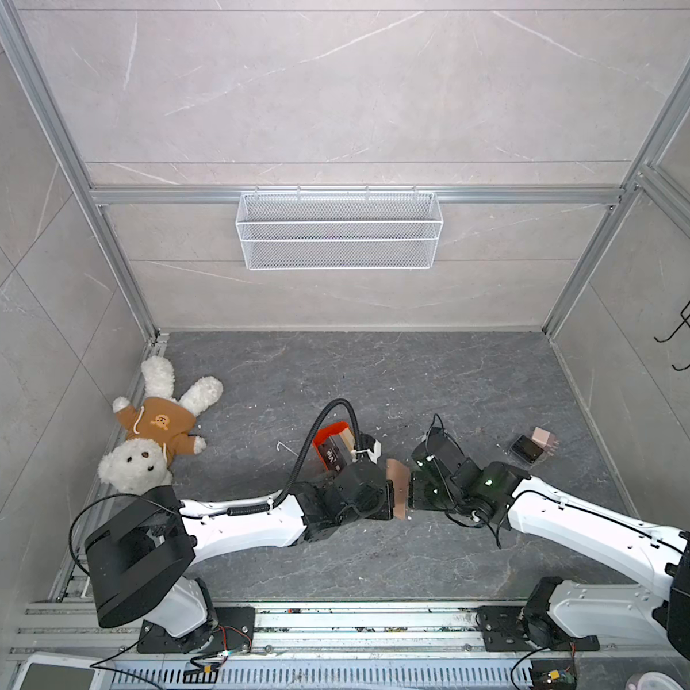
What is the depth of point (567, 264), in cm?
110.0
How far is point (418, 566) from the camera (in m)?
0.823
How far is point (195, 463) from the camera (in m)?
0.962
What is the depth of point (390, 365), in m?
1.153
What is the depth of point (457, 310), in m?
1.217
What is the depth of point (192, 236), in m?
1.033
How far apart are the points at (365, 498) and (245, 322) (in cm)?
76.6
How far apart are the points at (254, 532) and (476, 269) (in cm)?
89.0
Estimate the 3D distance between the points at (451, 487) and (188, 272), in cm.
85.3
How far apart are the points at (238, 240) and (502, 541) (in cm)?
83.3
